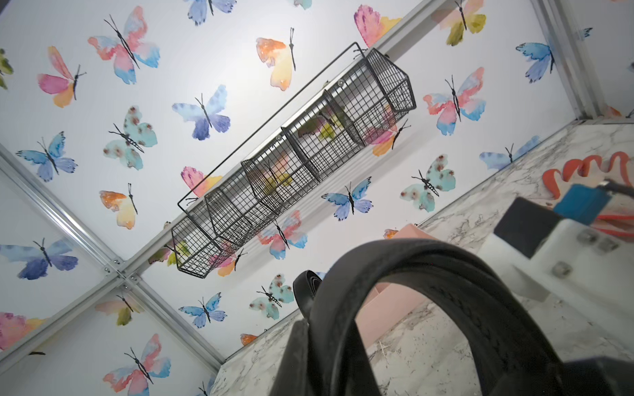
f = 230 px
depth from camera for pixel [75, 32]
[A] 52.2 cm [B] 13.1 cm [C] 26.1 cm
[A]
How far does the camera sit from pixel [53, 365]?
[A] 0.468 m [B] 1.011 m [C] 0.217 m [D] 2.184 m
[A]
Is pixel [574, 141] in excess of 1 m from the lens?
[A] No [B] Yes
[A]
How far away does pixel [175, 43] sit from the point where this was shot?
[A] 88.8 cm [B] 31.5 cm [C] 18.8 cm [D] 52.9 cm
[D]
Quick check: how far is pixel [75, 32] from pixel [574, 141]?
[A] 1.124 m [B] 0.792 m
[A]
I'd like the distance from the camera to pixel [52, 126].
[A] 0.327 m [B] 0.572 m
[B]
